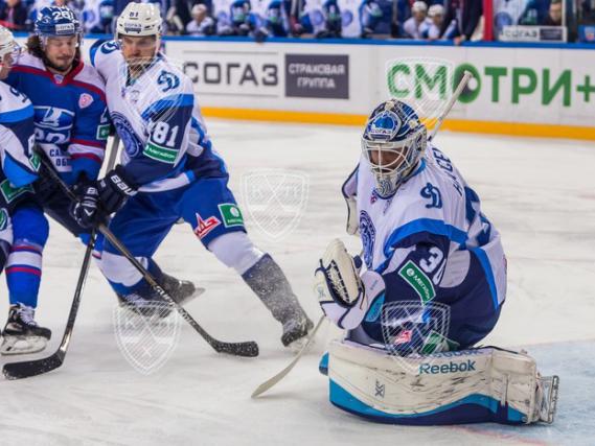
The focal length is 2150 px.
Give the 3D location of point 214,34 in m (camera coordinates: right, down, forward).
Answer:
(-0.70, -1.59, 18.18)

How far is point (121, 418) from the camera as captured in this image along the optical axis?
5584mm

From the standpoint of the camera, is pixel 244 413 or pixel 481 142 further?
pixel 481 142

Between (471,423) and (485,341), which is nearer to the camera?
(471,423)

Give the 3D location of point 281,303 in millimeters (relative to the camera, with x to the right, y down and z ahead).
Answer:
(-49, 253, 6782)

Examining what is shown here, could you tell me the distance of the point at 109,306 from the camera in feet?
25.3

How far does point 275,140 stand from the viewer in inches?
615

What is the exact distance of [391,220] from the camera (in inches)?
208

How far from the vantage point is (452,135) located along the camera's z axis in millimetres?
15707

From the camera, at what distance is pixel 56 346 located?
6.86 metres

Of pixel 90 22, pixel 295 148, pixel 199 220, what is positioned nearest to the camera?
pixel 199 220

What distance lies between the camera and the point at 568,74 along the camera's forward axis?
1483 centimetres

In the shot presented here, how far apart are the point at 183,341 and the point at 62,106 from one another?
0.84 metres

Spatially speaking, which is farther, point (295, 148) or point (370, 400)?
point (295, 148)

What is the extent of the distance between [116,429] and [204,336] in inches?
46.2

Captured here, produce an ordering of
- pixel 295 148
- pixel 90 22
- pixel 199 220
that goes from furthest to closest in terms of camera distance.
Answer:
pixel 90 22 > pixel 295 148 > pixel 199 220

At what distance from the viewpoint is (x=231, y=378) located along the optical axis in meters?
6.17

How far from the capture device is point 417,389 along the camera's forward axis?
5267mm

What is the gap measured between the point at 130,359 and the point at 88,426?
1.07 m

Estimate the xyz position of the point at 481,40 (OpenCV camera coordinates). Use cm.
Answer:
(133, -132, 1558)

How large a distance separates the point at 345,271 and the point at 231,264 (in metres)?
1.92

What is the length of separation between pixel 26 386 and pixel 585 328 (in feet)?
6.38

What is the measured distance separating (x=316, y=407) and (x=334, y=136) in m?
10.4
